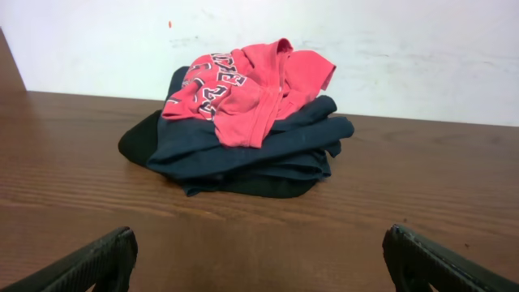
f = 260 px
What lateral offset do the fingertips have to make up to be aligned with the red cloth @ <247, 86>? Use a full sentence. The side offset from the fingertips to the red cloth @ <247, 86> works out to 1.9 cm left.
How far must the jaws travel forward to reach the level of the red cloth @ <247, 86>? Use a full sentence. The remaining forward travel before the fingers are even with the red cloth @ <247, 86> is 29.6 cm.
